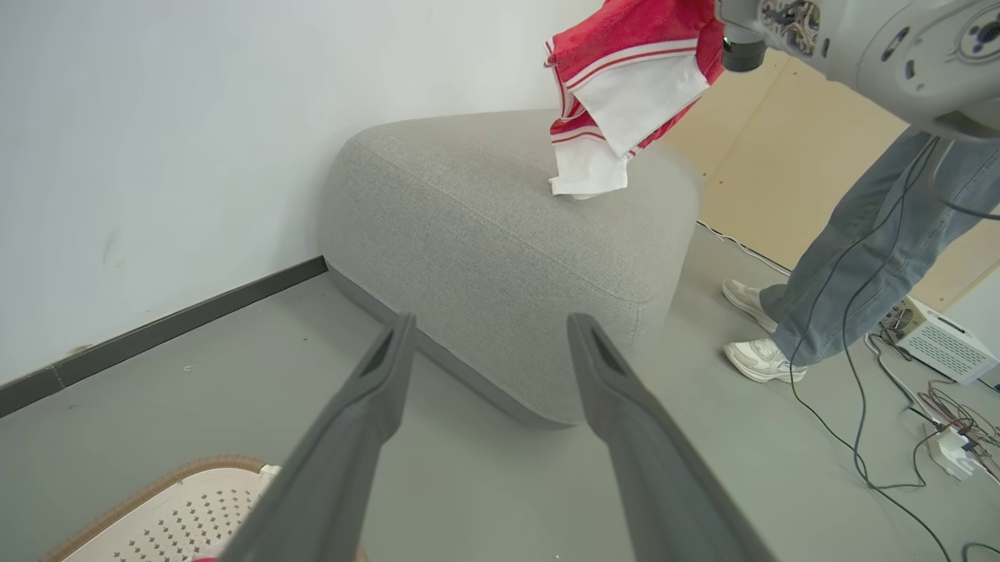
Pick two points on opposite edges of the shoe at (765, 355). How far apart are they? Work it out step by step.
Physical size ≈ 11.0 cm
Edge pixels: (765, 339), (765, 381)
Size in pixels = 381 - 339 = 42 px
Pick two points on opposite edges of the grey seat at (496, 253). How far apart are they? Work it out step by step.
Physical size ≈ 54.6 cm
Edge pixels: (323, 199), (668, 308)
Size in pixels = √((668 - 323)² + (308 - 199)²) = 362 px
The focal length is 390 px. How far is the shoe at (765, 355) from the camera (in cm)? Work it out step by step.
Depth = focal length × physical size / size in pixels = 390 × 11.0 / 42 = 102.1 cm
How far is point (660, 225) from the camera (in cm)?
63.9
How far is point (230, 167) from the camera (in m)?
0.515
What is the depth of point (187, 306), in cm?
58.2
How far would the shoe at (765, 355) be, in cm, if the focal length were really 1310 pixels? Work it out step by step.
Depth = focal length × physical size / size in pixels = 1310 × 11.0 / 42 = 343.1 cm
